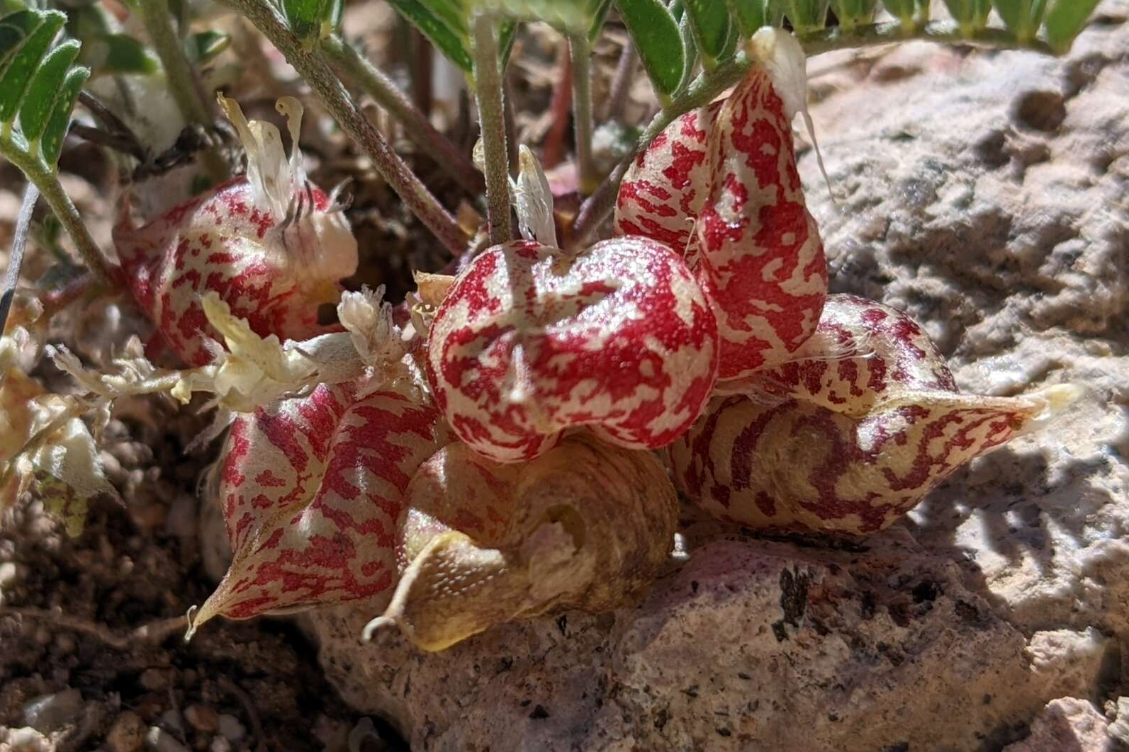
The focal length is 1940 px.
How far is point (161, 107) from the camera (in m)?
0.131
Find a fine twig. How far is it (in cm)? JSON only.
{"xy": [3, 316], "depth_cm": 11.4}
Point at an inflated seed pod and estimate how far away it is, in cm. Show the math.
Position in the image: (842, 429)
Edge pixels: (677, 475), (1059, 391)
Apparent span = sqrt((1059 - 677)**2 + (475 - 391)**2) = 391 px
Real span ~ 2.1 cm
Distance from the camera = focal length * real span / apparent span = 1940 * 2.1 / 391 = 10.4 cm
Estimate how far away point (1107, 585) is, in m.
0.106
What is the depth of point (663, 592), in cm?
10.5
